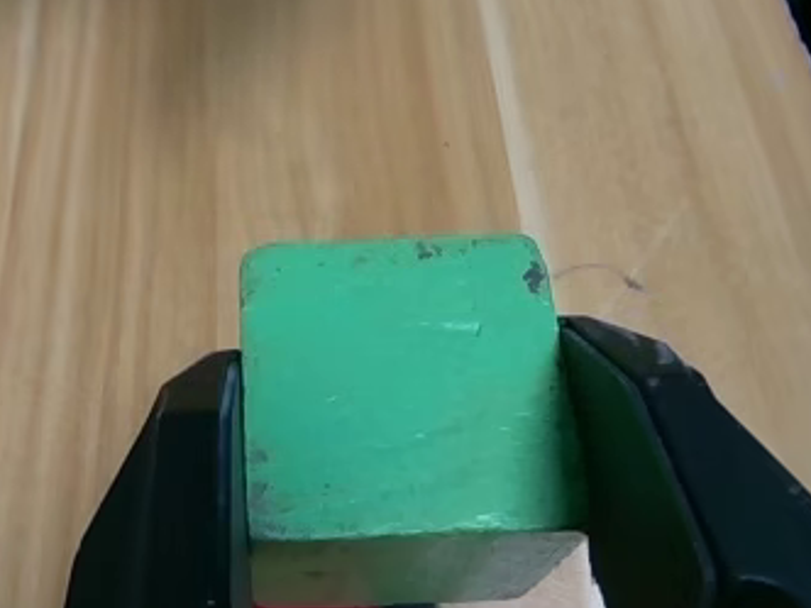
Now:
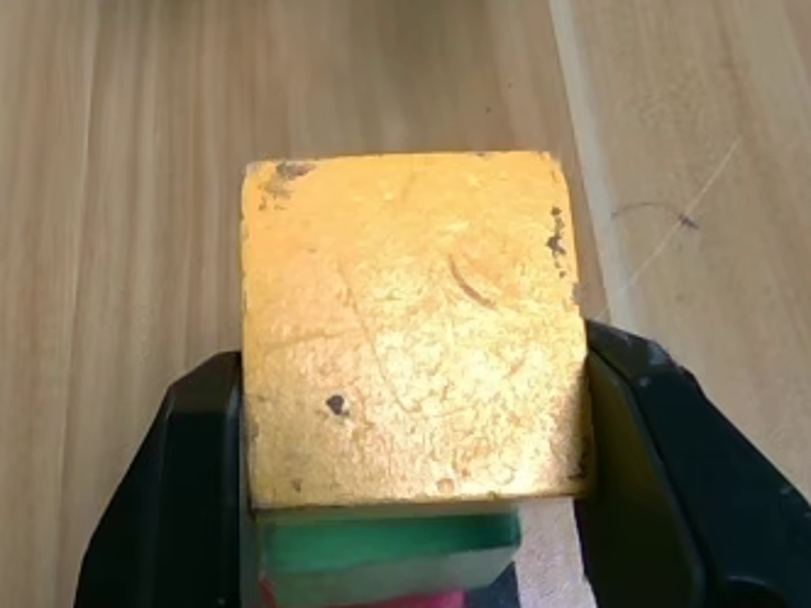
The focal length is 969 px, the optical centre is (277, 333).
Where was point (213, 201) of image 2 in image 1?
[137, 266]
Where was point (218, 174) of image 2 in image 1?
[143, 238]
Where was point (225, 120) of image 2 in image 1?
[154, 184]
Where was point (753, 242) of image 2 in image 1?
[702, 305]
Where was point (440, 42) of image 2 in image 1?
[377, 103]
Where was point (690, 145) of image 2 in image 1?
[635, 205]
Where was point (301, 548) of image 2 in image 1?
out of view
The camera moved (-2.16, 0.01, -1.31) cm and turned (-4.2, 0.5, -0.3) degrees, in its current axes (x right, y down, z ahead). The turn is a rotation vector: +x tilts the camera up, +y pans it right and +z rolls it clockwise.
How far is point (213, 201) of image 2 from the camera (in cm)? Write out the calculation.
Same point in image 1: (137, 266)
Lens distortion: small
Corrected for the turn = (137, 266) rotated by (4.2, -0.5, 0.3) degrees = (128, 193)
Parallax in x = 128 - 213 = -85 px
Pixels from centre = 128 - 277 = -149 px
Depth = (focal length * move right - pixels from centre * move ahead) / parallax = (969 * (-2.16) - (-149) * (-1.31)) / (-85) = (-2093.04 - 195.19) / (-85) = -2288.23 / (-85) = 26.9 cm
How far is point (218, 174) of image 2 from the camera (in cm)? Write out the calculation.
Same point in image 1: (143, 238)
Lens distortion: small
Corrected for the turn = (143, 238) rotated by (4.2, -0.5, 0.3) degrees = (134, 165)
Parallax in x = 134 - 218 = -84 px
Pixels from centre = 134 - 277 = -143 px
Depth = (focal length * move right - pixels from centre * move ahead) / parallax = (969 * (-2.16) - (-143) * (-1.31)) / (-84) = (-2093.04 - 187.33) / (-84) = -2280.37 / (-84) = 27.1 cm
